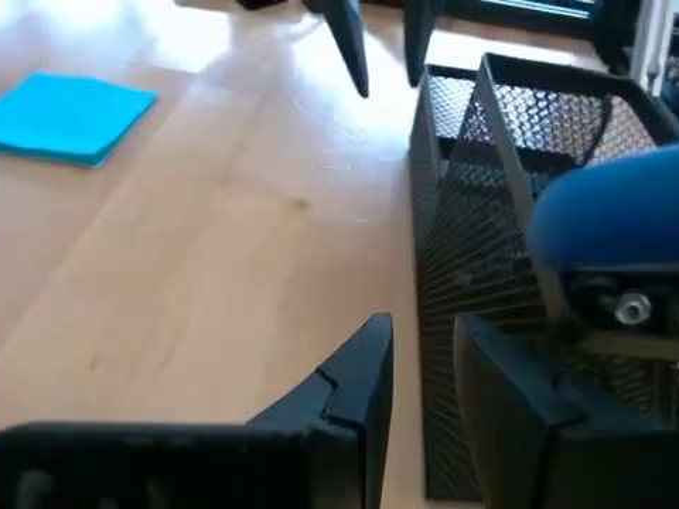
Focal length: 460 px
Operator: More than 10 centimetres between the camera and the spot at pixel (x=333, y=248)?
Robot: yep
Operator: Range to the spot at pixel (x=362, y=20)? A rough figure will do.
Robot: about 43 centimetres
Operator: how far the spot at pixel (x=556, y=26) from the spot at pixel (x=614, y=47)
A rough figure will do.
Robot: about 6 centimetres
Operator: In terms of distance to the camera, which is greater: the spot at pixel (x=225, y=341) or the spot at pixel (x=556, y=26)?
Robot: the spot at pixel (x=556, y=26)
Operator: Compute the depth difference, the spot at pixel (x=614, y=47) minus the spot at pixel (x=163, y=95). A rough figure will do.
Robot: about 12 centimetres
Operator: need distance the spot at pixel (x=333, y=248) to the spot at pixel (x=125, y=400)
A rough figure will do.
Robot: about 11 centimetres
Operator: Is the spot at pixel (x=125, y=400) in excess of 26 centimetres from the lens?
Robot: nope
